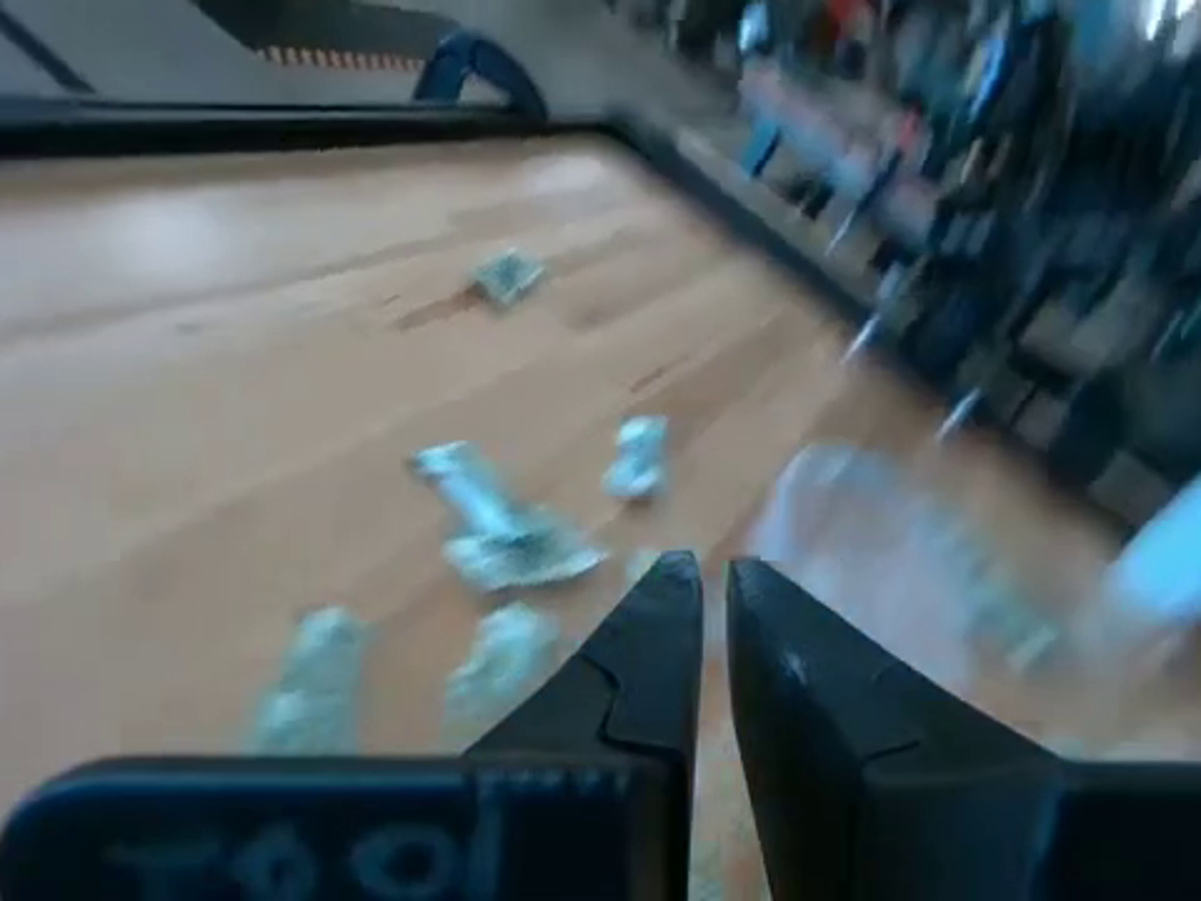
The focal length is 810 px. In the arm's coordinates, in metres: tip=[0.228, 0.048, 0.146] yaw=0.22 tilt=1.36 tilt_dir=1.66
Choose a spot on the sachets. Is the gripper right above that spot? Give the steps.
Sachets: at (489, 514)
Going straight down, the gripper lands: below the picture
Gap right in the picture ≈ 0.000 m
Gap up in the picture ≈ 0.171 m
Picture right, in the arm's axes = (cos(yaw), sin(yaw)) = (cos(0.22), sin(0.22)) = (0.976, 0.218)
Picture up, in the arm's axes = (-sin(yaw), cos(yaw)) = (-0.218, 0.976)
Move = gap right × picture right + gap up × picture up = 0.000 × (0.976, 0.218) + 0.171 × (-0.218, 0.976) = (-0.037, 0.167) m
Target = tip + move = (0.228, 0.048) + (-0.037, 0.167) = (0.191, 0.215) m
Distance to move = √((-0.037)² + 0.167²) = 0.171 m
Lined up (within 0.02 m)? 0.171 ≥ 0.02, so no
